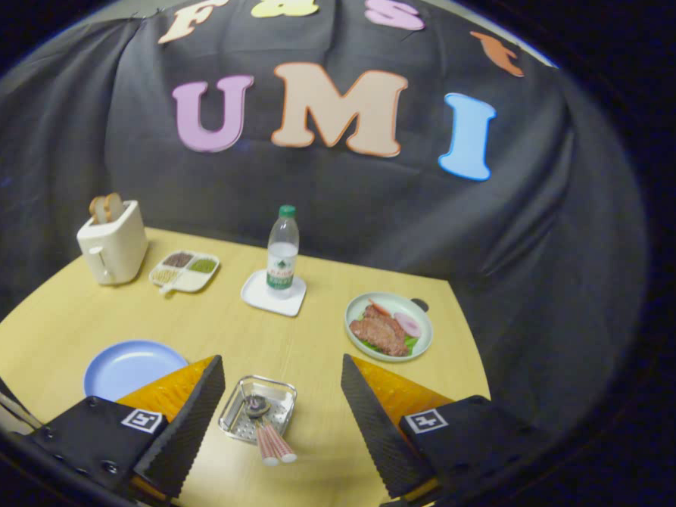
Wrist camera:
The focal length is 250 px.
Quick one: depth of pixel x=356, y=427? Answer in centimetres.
Approximately 29.5 centimetres

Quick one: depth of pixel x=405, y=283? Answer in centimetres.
Approximately 67.0 centimetres

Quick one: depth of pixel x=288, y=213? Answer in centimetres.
Approximately 44.2 centimetres

